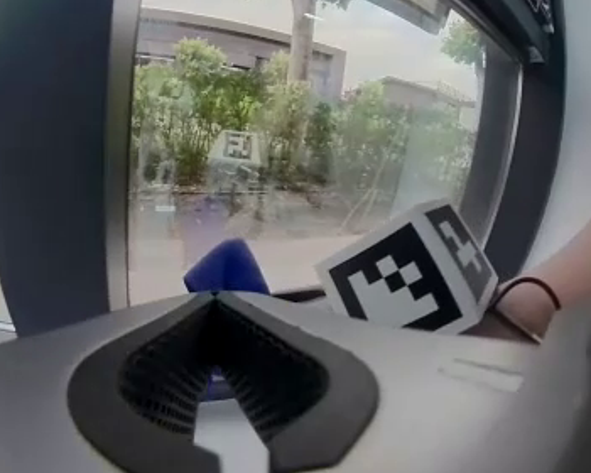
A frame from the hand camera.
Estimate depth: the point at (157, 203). 32.6 centimetres
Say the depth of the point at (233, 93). 30.1 centimetres
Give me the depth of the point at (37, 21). 5.2 centimetres
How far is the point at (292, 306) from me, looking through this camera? 10.1 centimetres
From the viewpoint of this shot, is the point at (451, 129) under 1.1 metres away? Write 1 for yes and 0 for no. 1
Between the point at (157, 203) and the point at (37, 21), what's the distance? 28.9 centimetres
